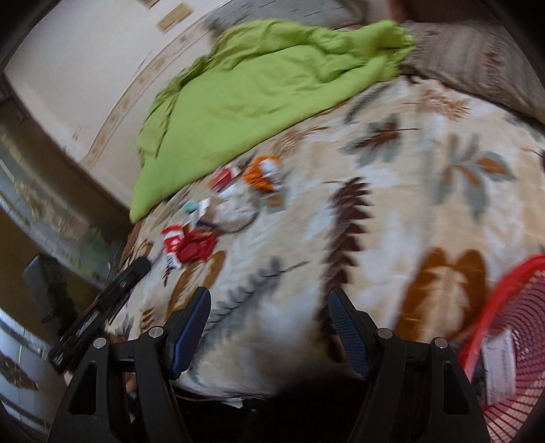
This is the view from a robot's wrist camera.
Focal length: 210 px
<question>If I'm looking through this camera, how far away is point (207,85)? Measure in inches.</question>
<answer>24.7</answer>
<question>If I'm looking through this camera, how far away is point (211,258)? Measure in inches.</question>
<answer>14.3</answer>
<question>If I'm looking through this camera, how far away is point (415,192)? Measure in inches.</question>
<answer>7.9</answer>
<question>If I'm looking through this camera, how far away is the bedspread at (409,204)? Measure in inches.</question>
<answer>7.8</answer>
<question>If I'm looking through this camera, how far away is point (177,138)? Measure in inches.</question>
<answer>25.5</answer>
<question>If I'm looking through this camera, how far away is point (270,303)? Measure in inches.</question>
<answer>9.4</answer>
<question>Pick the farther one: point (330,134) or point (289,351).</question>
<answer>point (330,134)</answer>
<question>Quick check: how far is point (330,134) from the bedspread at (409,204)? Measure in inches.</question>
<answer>10.4</answer>
